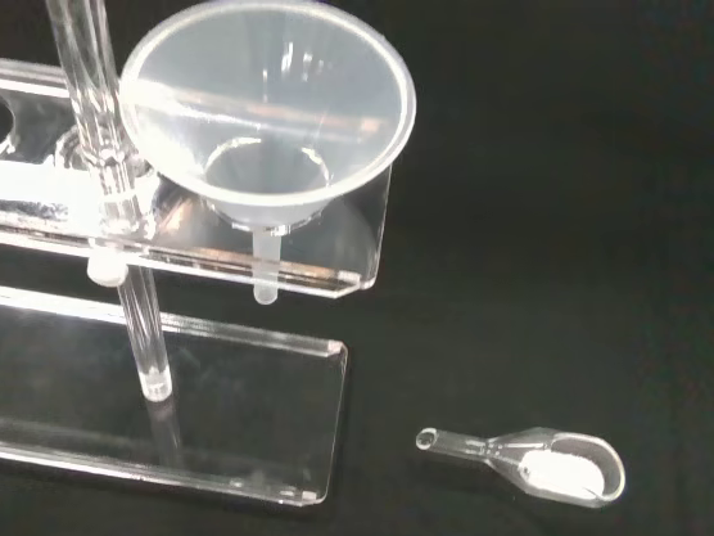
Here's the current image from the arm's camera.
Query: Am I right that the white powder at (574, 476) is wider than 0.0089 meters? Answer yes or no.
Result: Yes
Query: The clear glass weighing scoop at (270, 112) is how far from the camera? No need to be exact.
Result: 0.28 meters
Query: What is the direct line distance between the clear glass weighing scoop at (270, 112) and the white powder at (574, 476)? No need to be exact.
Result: 0.25 meters
